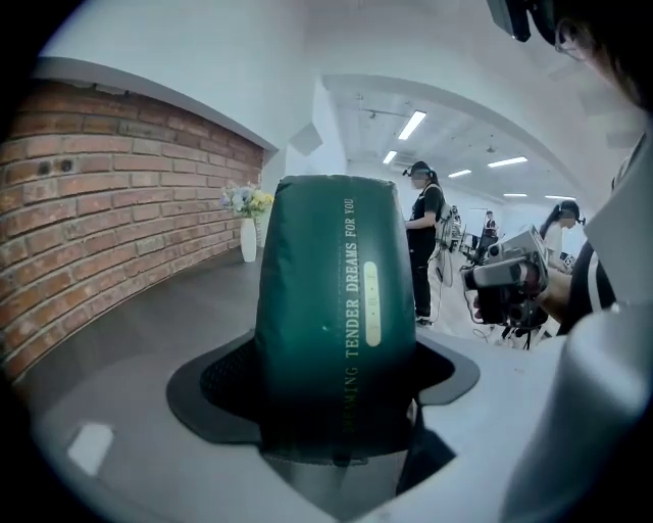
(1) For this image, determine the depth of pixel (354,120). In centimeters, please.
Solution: 257.1 cm.
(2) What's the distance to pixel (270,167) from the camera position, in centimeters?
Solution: 94.2 cm.
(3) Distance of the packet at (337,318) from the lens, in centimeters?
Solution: 7.6 cm.
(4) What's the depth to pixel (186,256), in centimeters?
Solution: 53.1 cm.
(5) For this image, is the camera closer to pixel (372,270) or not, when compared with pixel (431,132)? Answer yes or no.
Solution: Yes.
